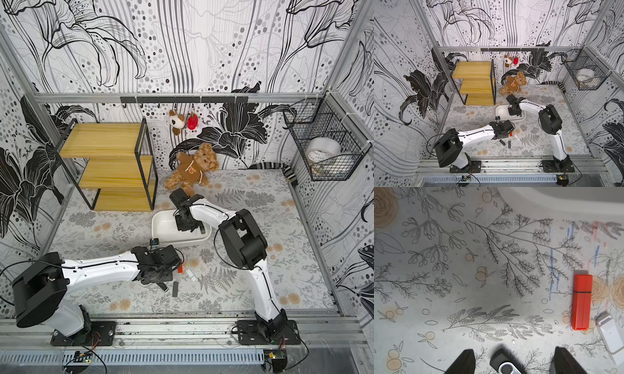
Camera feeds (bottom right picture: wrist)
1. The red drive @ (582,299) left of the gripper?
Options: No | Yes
No
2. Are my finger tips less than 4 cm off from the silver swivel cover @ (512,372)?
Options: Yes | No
No
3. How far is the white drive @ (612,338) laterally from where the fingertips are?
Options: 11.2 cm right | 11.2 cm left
11.2 cm right
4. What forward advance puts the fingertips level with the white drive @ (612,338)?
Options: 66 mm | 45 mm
45 mm
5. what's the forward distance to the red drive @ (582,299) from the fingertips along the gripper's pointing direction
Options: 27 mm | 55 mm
55 mm
